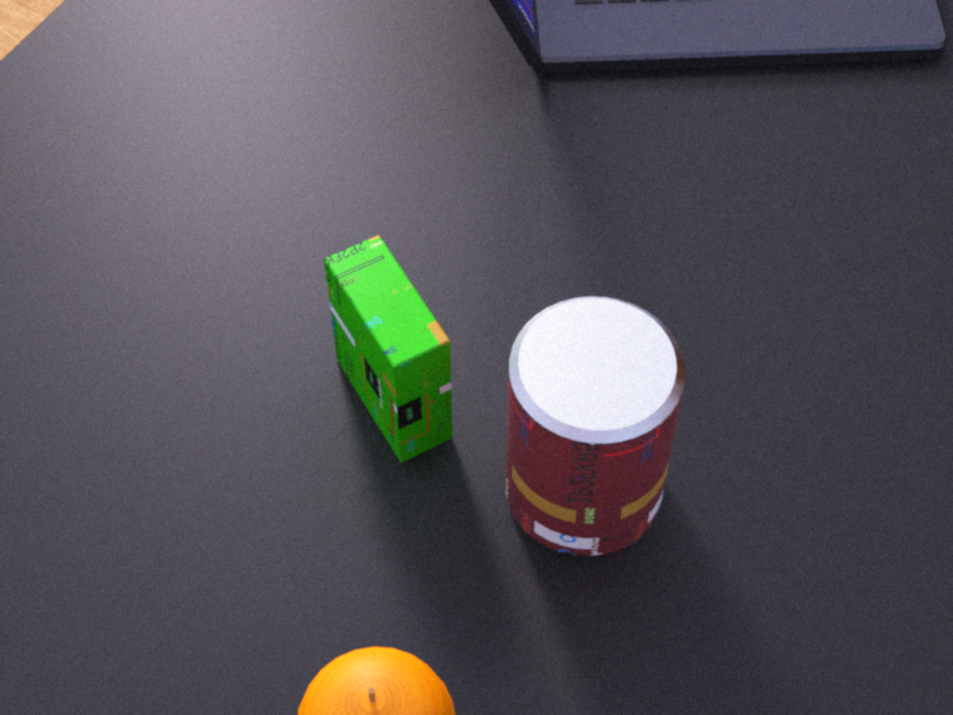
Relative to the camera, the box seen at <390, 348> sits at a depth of 72 centimetres.
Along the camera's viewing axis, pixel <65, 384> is 81 centimetres out.
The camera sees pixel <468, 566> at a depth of 75 centimetres.
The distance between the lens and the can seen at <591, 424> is 67 centimetres.
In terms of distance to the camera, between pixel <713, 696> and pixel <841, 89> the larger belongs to pixel <841, 89>.
